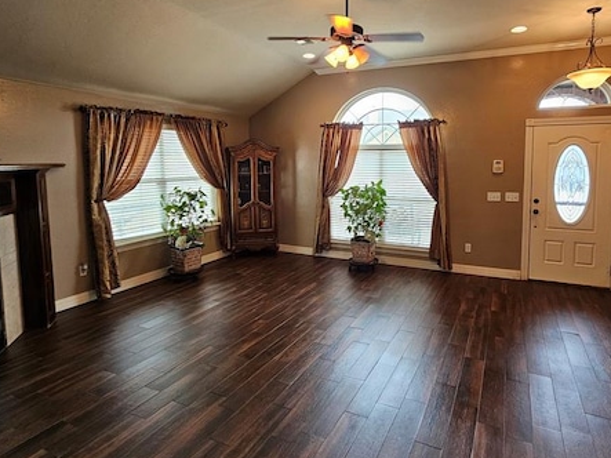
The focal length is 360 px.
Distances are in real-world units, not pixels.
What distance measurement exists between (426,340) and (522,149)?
2855 mm

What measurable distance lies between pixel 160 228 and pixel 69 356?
2257 millimetres

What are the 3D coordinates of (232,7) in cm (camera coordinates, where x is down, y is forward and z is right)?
(-210, 325, -68)

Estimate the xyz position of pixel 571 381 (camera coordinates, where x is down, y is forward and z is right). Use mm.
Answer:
(1079, 2451, 1908)

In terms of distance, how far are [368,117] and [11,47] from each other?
13.4ft

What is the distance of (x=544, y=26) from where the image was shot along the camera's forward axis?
3.31 metres

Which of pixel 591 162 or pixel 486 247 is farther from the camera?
pixel 486 247

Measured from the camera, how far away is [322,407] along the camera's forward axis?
7.86 ft

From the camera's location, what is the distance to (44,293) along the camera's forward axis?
3.79m

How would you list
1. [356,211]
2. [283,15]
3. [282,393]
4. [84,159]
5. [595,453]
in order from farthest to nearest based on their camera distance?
[356,211] > [84,159] > [283,15] > [282,393] > [595,453]

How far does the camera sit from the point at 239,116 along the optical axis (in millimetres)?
6105

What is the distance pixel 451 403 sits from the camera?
2.34 m

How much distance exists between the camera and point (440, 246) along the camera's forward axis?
4888mm

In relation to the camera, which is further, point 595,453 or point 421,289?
point 421,289

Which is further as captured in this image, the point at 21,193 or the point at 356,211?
the point at 356,211

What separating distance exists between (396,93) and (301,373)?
4065 mm

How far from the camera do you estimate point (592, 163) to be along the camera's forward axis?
12.7 ft

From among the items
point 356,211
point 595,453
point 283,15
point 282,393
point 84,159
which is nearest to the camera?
point 595,453

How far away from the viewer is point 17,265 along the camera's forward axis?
145 inches

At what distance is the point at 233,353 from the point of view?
311 cm

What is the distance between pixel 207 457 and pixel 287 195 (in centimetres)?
448

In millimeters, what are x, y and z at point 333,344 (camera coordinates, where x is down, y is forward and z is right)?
(964, 3167, 263)

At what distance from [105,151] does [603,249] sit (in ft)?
19.8
